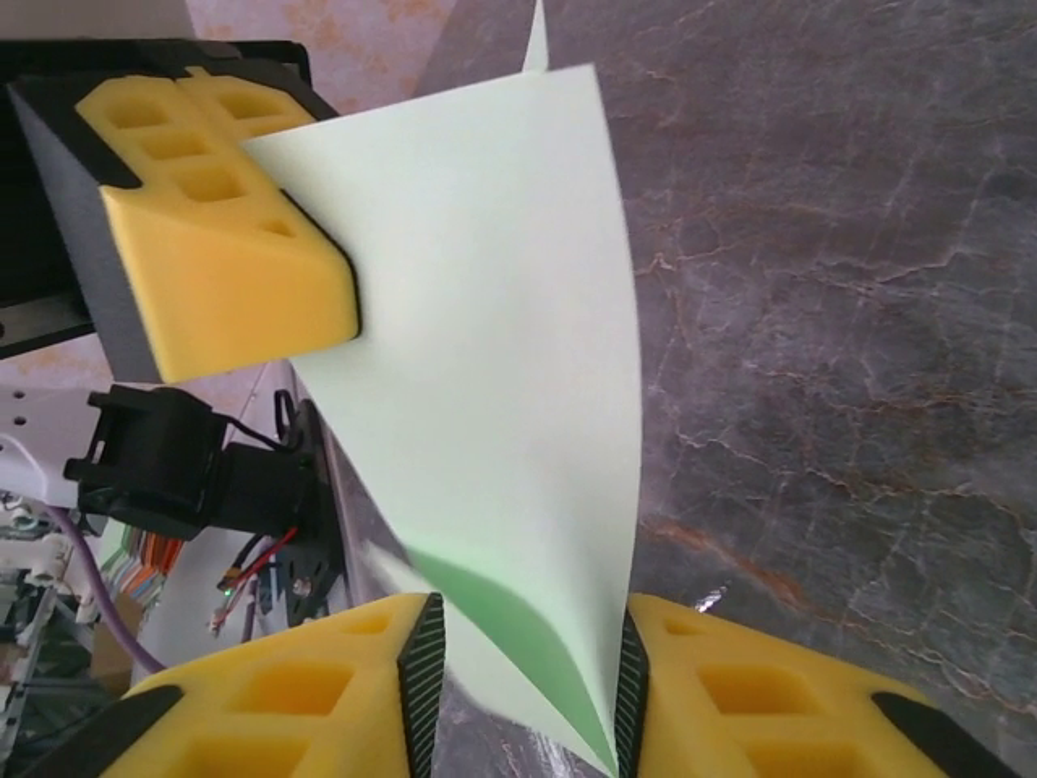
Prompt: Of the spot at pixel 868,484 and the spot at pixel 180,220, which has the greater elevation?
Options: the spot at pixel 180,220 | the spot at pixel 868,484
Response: the spot at pixel 180,220

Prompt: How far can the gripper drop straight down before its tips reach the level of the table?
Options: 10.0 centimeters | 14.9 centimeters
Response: 10.0 centimeters

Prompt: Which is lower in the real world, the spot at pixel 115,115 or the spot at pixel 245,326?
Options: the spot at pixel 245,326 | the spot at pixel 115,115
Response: the spot at pixel 245,326

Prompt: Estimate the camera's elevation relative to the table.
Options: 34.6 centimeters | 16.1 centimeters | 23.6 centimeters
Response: 16.1 centimeters

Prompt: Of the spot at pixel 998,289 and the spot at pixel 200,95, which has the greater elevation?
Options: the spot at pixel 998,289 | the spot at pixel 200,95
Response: the spot at pixel 200,95

